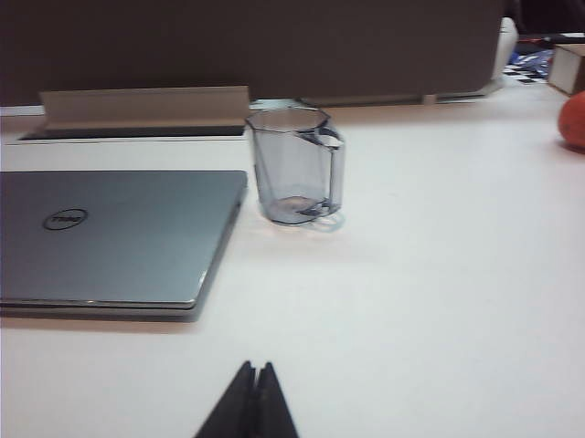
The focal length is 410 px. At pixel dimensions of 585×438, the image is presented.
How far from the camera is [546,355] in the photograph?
0.275 m

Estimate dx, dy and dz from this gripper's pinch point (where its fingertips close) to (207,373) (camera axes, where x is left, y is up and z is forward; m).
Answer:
(0.050, -0.065, 0.177)

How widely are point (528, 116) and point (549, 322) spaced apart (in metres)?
0.484

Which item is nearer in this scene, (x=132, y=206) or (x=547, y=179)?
(x=132, y=206)

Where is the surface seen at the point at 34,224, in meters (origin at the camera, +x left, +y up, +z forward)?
(0.256, -0.007, 0.406)

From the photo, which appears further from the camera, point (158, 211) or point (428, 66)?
point (428, 66)

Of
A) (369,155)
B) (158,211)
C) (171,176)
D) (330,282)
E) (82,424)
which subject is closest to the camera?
(82,424)

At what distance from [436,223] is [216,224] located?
217 millimetres

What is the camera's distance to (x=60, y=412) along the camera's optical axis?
253mm

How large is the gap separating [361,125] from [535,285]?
40.7 centimetres

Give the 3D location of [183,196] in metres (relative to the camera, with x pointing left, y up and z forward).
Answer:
(0.122, 0.022, 0.442)

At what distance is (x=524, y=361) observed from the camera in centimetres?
27.1

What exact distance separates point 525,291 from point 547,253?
64 millimetres

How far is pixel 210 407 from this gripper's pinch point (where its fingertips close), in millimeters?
181

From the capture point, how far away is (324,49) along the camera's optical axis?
699 millimetres

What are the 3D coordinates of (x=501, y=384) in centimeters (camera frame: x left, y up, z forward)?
(-12.5, -10.3, 25.7)

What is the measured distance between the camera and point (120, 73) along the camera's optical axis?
29.18 inches

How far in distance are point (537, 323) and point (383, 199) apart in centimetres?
20.5

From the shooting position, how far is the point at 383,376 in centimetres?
26.6

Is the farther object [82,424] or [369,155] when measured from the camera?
[369,155]

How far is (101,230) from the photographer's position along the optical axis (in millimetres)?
393

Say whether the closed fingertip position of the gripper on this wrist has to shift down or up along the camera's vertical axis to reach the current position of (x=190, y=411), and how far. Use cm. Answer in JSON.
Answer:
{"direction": "down", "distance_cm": 8.0}

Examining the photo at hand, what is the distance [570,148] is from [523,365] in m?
0.410

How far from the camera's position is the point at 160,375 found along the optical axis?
27.4cm

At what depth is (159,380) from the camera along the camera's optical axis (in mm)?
271

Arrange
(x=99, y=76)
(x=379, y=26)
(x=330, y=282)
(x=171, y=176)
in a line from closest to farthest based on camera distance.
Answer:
1. (x=330, y=282)
2. (x=171, y=176)
3. (x=379, y=26)
4. (x=99, y=76)

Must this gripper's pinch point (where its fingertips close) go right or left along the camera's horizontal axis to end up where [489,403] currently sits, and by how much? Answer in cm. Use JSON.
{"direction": "right", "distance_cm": 12.2}
